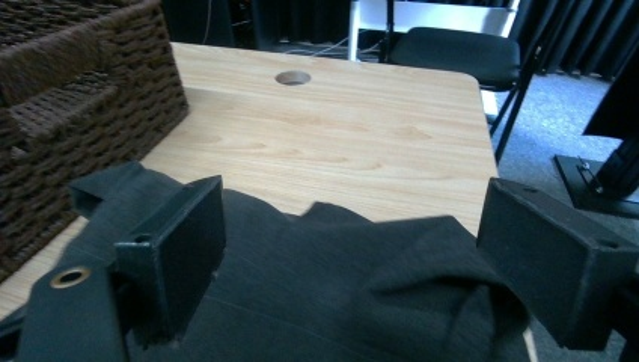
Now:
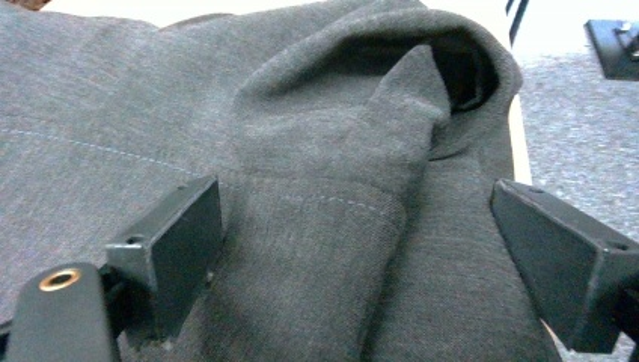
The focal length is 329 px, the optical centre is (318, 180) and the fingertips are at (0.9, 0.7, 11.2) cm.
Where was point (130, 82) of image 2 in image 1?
[276, 266]
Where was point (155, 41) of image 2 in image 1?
[291, 234]
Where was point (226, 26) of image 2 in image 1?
[342, 232]
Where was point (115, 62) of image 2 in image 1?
[263, 247]
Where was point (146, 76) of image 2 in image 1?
[286, 260]
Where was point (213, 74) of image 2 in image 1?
[332, 265]
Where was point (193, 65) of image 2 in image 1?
[318, 257]
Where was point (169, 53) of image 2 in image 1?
[301, 245]
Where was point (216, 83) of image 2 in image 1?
[334, 272]
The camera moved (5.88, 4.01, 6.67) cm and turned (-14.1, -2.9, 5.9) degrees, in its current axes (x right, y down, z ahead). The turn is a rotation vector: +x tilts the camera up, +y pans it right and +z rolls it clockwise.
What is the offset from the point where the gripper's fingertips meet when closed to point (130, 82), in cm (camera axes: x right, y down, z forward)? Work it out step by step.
Match in image 1: (276, 266)
Lens distortion: small
Without the rotation = (276, 266) rotated by (14.1, 2.9, -5.9) degrees = (299, 186)
Shift in x = 299 − 130 = 169 px
Pixels from centre = 299 − 318 = -19 px
Depth = (focal length × move right − pixels from centre × move ahead) / shift = (329 × 5.88 − (-19) × 6.67) / 169 = (1934.52 − (-126.73)) / 169 = 2061.25 / 169 = 12.2 cm
Right of the camera = (x − centre x) × depth / focal length = (130 − 318) × 12.2 / 329 = -7.0 cm
Down from the camera = (y − centre y) × depth / focal length = (82 − 180) × 12.2 / 329 = -3.6 cm
From the fingertips = (right, down, depth) − fingertips = (-7.0, -3.6, 12.2) − (0.9, 0.7, 11.2) = (-7.9, -4.3, 1.0) cm
Would closing now pinch that exact spot? no
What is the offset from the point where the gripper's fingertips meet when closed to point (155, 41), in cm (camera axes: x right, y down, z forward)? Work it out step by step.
Match in image 1: (291, 234)
Lens distortion: small
Without the rotation = (291, 234) rotated by (14.1, 2.9, -5.9) degrees = (309, 154)
Shift in x = 309 − 155 = 154 px
Pixels from centre = 309 − 318 = -9 px
Depth = (focal length × move right − pixels from centre × move ahead) / shift = (329 × 5.88 − (-9) × 6.67) / 154 = (1934.52 − (-60.03)) / 154 = 1994.55 / 154 = 13.0 cm
Right of the camera = (x − centre x) × depth / focal length = (155 − 318) × 13.0 / 329 = -6.4 cm
Down from the camera = (y − centre y) × depth / focal length = (41 − 180) × 13.0 / 329 = -5.5 cm
From the fingertips = (right, down, depth) − fingertips = (-6.4, -5.5, 13.0) − (0.9, 0.7, 11.2) = (-7.3, -6.2, 1.8) cm
Would closing now pinch that exact spot? no
